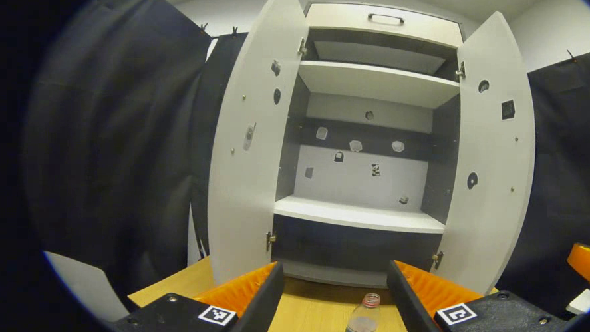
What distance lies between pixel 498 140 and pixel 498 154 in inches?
1.14

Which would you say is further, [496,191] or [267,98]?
[267,98]

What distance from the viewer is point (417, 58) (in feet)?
1.815

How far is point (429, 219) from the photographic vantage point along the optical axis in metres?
0.513

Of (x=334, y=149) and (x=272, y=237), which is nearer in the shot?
(x=272, y=237)

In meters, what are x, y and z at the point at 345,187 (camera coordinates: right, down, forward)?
(0.183, 0.092, 0.757)

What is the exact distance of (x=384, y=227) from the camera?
1.526 feet

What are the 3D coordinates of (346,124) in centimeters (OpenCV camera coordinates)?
(18.8, -17.4, 75.4)

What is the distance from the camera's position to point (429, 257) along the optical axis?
457 millimetres

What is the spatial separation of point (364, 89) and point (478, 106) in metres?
0.391

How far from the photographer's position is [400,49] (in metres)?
0.529

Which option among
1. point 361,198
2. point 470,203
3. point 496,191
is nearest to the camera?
point 496,191

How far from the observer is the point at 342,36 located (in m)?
0.542

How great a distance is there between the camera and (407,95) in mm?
599

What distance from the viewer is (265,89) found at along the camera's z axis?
0.394 metres

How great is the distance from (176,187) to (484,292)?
47.17 inches

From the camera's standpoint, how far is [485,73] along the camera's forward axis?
27.6cm

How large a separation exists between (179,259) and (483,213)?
4.090 ft

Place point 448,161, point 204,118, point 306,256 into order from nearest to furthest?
1. point 448,161
2. point 306,256
3. point 204,118

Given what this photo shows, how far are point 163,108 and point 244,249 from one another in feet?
2.814

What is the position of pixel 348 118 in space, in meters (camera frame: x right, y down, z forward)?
(0.193, -0.203, 0.753)

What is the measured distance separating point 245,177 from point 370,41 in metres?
0.586

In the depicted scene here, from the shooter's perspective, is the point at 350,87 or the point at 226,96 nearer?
the point at 226,96
